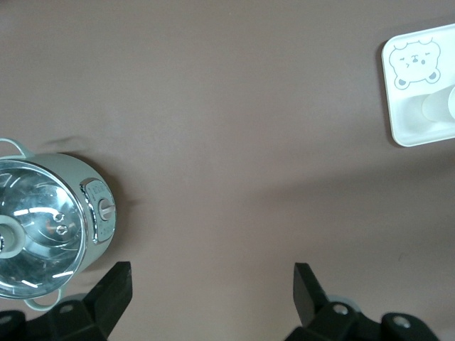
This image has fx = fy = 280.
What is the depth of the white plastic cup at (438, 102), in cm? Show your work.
Physical span ≈ 5.8 cm
Opposite edges: (438, 91), (438, 121)
Span in the image = 121 - 91 = 30 px
Depth = focal length · physical span / span in the image = 280 · 5.8 / 30 = 54.1 cm
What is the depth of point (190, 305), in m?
0.61
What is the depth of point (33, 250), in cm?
53.7
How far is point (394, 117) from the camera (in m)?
0.56
